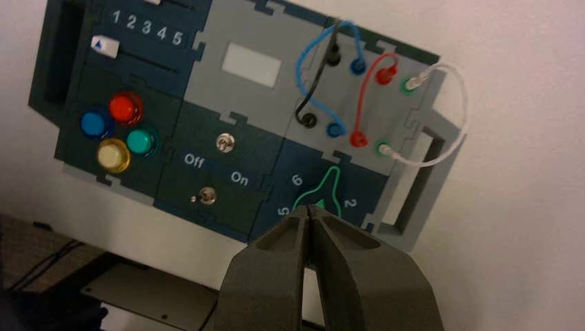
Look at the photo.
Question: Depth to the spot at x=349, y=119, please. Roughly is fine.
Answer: The distance from the camera to the spot at x=349, y=119 is 267 mm.

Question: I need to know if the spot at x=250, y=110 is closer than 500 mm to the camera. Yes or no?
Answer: Yes.

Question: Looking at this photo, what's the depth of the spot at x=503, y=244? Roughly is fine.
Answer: As far as I can tell, the spot at x=503, y=244 is 358 mm from the camera.

